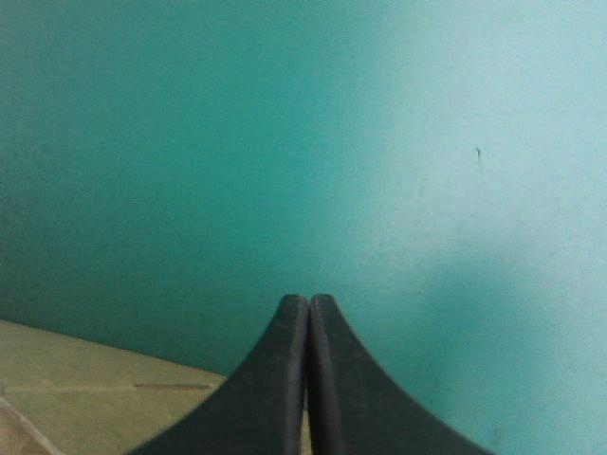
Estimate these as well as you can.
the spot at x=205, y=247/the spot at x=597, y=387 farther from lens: spot at x=205, y=247
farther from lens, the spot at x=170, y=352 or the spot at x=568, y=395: spot at x=170, y=352
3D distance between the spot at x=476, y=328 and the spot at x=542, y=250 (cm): 5
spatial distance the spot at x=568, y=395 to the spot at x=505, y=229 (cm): 8
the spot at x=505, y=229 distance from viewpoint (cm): 24
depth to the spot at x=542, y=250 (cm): 23
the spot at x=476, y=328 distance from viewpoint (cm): 24
